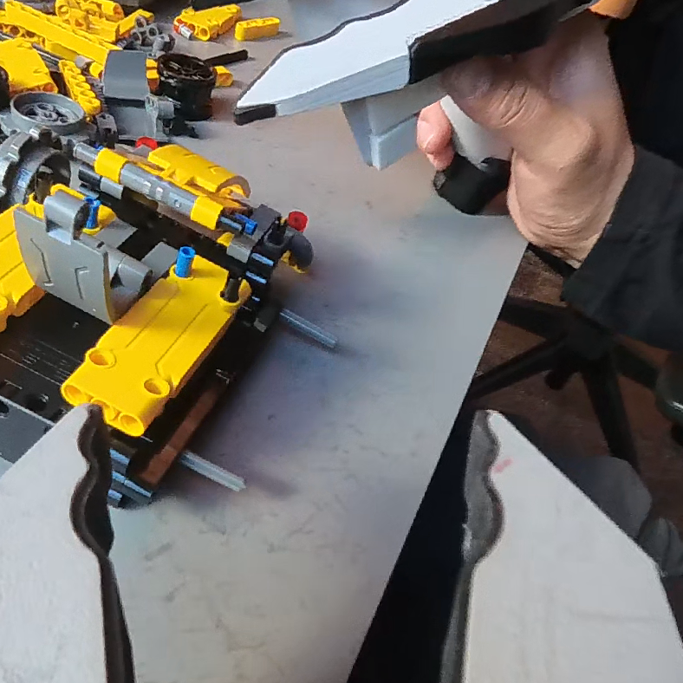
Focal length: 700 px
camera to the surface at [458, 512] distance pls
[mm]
about 248mm
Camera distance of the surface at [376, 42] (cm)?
about 27.5cm
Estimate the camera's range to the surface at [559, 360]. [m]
about 1.249m
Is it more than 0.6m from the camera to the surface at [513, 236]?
nope
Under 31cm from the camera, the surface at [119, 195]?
yep
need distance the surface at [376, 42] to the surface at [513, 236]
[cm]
about 14.0cm
